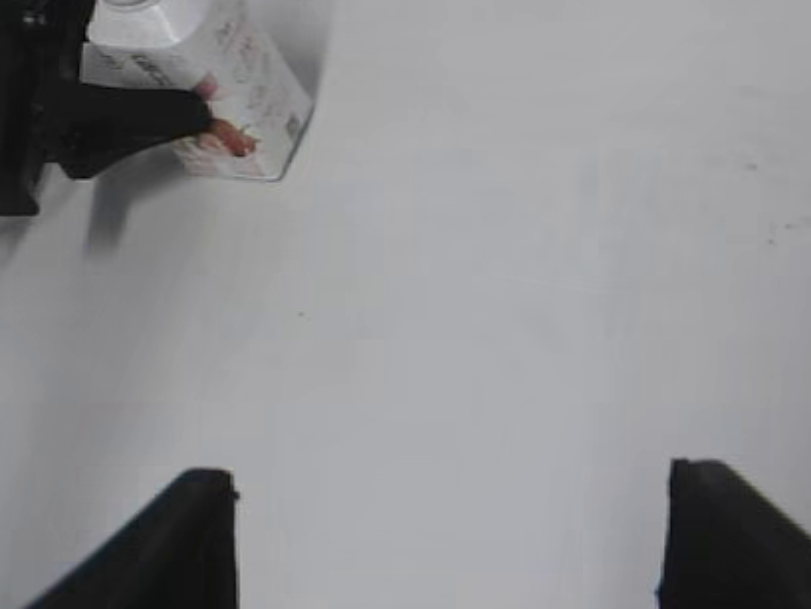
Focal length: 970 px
Tell me how to nudge the arm so it's aiming right at the bottle.
=> left 11.5 cm and up 2.0 cm
How far must the end effector move forward until its tips are level with the bottle?
=> 34.7 cm
